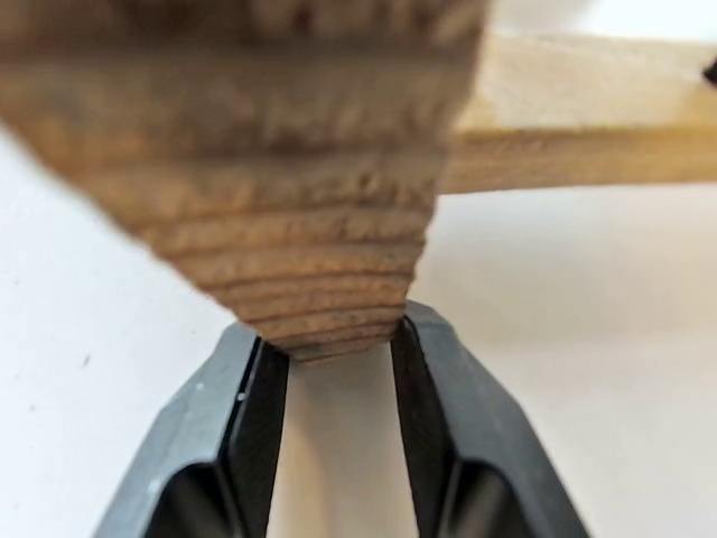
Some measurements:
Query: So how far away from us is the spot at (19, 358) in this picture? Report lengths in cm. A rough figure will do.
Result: 9 centimetres
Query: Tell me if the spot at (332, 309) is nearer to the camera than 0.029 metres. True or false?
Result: False
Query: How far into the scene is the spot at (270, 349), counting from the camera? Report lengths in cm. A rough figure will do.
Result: 7 centimetres
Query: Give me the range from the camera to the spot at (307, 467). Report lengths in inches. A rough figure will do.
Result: 3 inches
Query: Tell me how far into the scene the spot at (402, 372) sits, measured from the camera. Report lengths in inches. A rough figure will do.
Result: 3 inches
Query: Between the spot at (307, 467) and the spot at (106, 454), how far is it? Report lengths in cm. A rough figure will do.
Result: 5 centimetres
